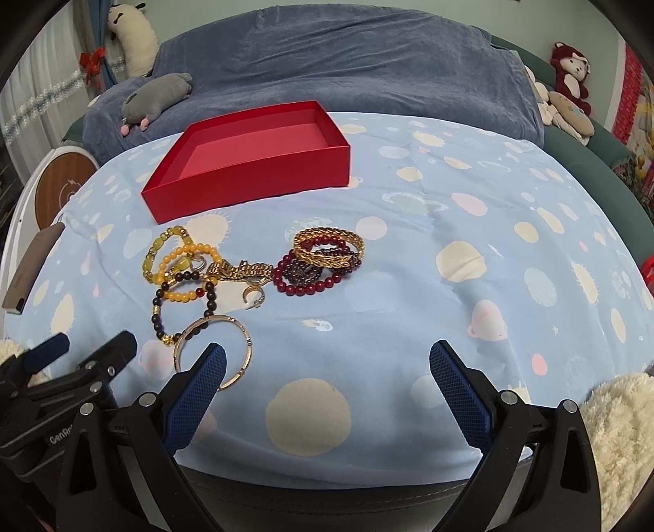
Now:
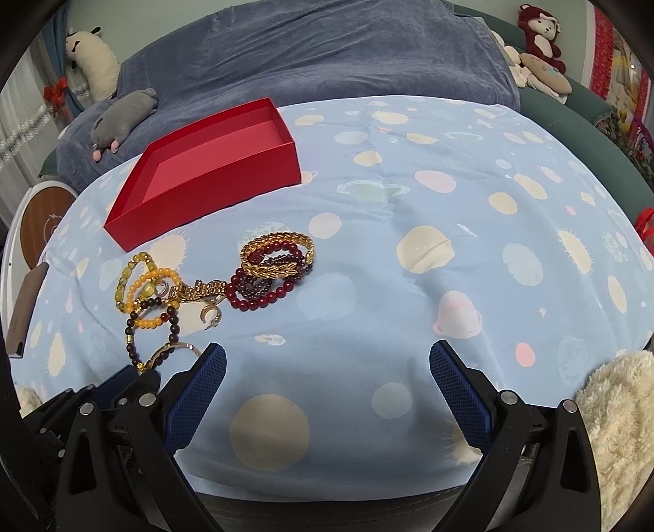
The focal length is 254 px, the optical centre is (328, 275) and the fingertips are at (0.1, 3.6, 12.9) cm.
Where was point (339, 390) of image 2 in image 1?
[382, 378]
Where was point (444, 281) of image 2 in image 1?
[479, 291]
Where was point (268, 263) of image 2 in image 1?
[322, 253]
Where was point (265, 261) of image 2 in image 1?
[317, 251]
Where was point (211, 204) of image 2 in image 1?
[255, 192]
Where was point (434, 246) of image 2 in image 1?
[469, 260]
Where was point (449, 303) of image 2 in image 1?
[481, 309]
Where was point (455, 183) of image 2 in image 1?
[486, 208]
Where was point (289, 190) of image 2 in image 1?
[335, 191]
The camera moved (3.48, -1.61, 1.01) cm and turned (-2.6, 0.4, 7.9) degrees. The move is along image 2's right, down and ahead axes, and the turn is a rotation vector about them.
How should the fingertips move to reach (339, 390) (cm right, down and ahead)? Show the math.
Match in image 1: (382, 378)
Lens distortion: too large to triangulate
Depth by eye ~ 14.3 cm
Right of the camera ~ 0.7 cm
Down from the camera ~ 6.9 cm
From the fingertips = (right, down, depth) - fingertips = (0.7, 6.9, 14.3) - (0.1, 3.6, 12.9) = (0.6, 3.3, 1.4) cm
Between the fingers? no
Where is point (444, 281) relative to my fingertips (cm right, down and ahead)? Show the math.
Match in image 1: (479, 291)
Lens distortion: too large to triangulate
Depth by eye ~ 16.4 cm
Right of the camera ~ 8.1 cm
Down from the camera ~ 0.4 cm
From the fingertips = (right, down, depth) - fingertips = (8.1, 0.4, 16.4) - (0.1, 3.6, 12.9) = (8.0, -3.2, 3.5) cm
Between the fingers? no
